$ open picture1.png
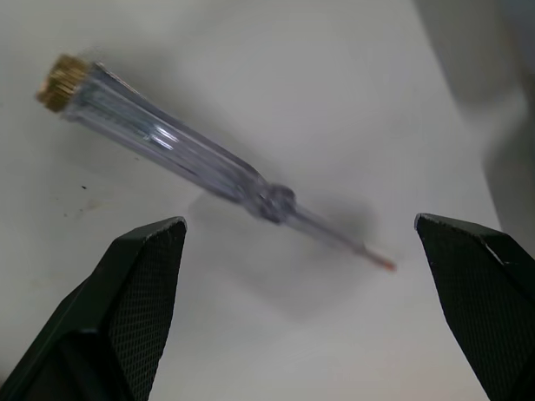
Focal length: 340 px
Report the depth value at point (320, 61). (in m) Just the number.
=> 0.089
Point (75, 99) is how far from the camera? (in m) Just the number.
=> 0.081
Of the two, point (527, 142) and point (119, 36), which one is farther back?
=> point (527, 142)
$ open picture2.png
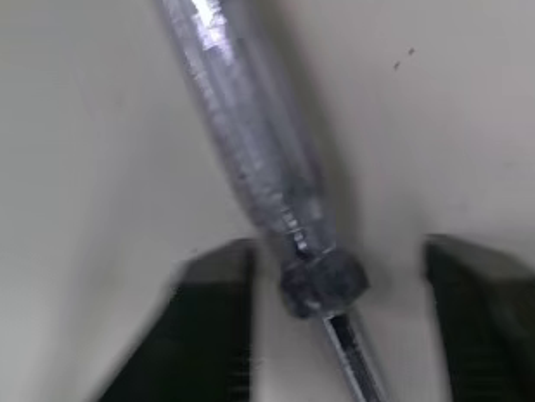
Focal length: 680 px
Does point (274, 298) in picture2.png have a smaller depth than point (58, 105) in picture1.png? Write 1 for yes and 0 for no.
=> 0
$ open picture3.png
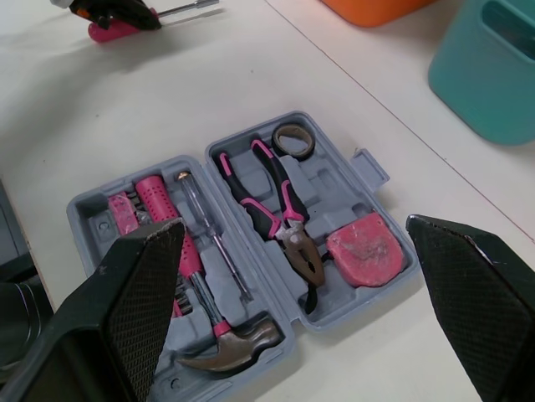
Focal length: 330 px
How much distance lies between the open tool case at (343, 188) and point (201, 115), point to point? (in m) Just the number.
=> 0.172
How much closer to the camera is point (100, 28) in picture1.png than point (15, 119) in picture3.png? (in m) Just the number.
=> 0.263
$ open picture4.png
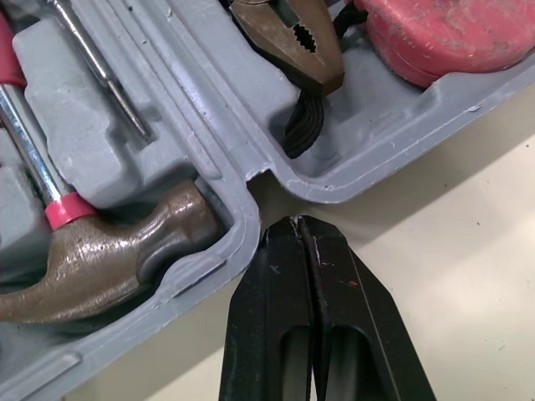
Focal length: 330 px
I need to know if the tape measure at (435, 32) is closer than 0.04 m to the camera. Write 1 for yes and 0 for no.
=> 0
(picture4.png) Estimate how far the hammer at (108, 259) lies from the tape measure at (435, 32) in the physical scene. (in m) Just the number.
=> 0.111
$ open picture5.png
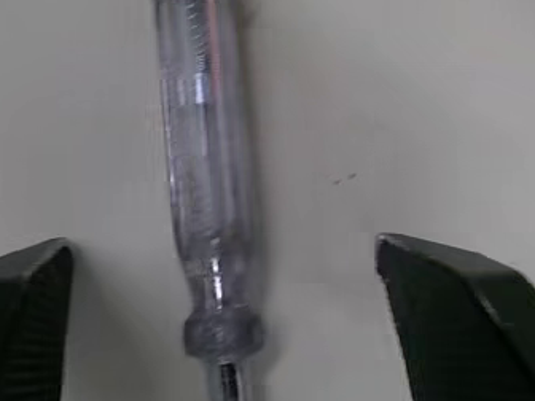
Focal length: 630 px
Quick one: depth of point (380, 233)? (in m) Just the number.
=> 0.108
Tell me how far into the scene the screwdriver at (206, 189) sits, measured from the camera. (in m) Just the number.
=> 0.098
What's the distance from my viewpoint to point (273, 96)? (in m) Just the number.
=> 0.109
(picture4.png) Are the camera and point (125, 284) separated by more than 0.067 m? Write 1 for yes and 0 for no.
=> 1
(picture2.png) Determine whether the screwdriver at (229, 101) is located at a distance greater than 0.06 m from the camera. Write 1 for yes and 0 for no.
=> 1
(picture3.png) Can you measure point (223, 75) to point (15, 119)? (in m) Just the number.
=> 0.227
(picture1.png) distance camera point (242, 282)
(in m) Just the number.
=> 0.122
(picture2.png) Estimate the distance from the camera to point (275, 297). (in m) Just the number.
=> 0.105
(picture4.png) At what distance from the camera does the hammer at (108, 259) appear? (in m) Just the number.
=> 0.087
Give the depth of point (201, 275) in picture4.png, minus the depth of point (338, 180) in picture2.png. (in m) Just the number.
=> -0.020
